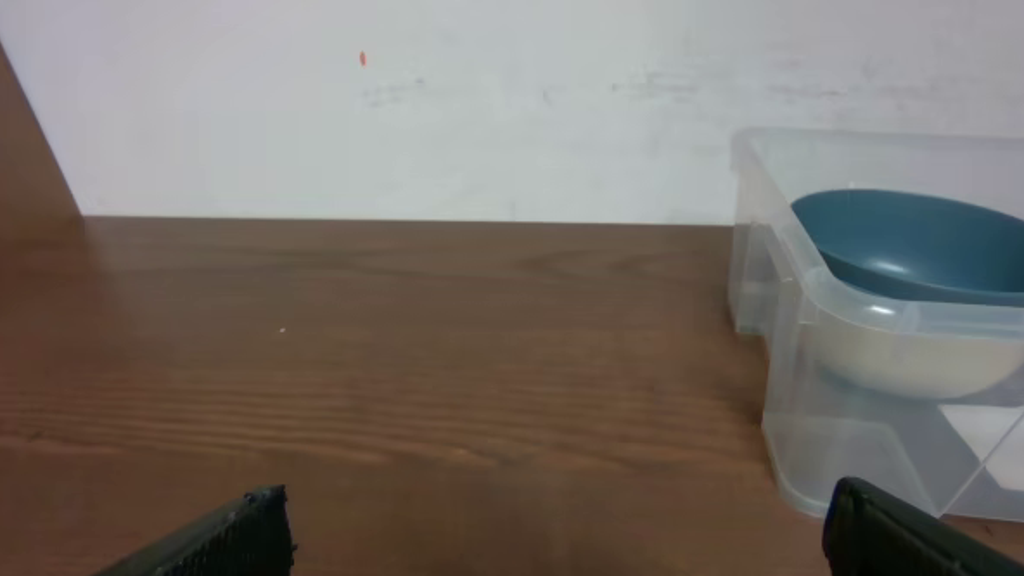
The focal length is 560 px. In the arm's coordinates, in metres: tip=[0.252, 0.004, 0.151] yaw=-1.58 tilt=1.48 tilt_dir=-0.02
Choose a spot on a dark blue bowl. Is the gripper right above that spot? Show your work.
Dark blue bowl: pixel (917, 248)
Where the gripper would land: below the image
Offset right in the image ≈ 0.287 m
Offset up in the image ≈ 0.325 m
Image right, in the arm's axes = (cos(yaw), sin(yaw)) = (cos(-1.58), sin(-1.58)) = (-0.009, -1.000)
Image up, in the arm's axes = (-sin(yaw), cos(yaw)) = (1.000, -0.009)
Move = offset right × image right + offset up × image up = 0.287 × (-0.009, -1.000) + 0.325 × (1.000, -0.009) = (0.322, -0.290) m
Goal = tip + move = (0.252, 0.004) + (0.322, -0.290) = (0.574, -0.286) m
Length of the move = √(0.322² + (-0.290)²) = 0.433 m
Lined up (within 0.02 m)? 0.433 ≥ 0.02, so no
